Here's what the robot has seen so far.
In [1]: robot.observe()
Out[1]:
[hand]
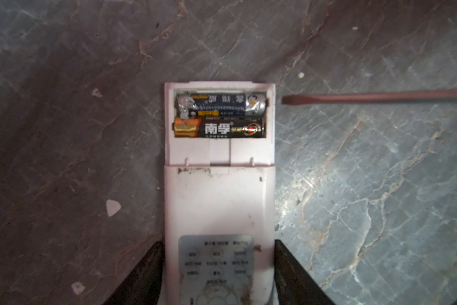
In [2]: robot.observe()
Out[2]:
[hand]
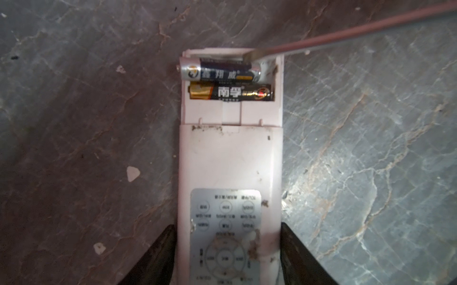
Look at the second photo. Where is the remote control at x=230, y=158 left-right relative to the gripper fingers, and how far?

0.003 m right

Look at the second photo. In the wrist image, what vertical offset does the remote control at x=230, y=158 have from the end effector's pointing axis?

0.045 m up

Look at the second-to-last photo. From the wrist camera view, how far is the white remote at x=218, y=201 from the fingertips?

0.031 m

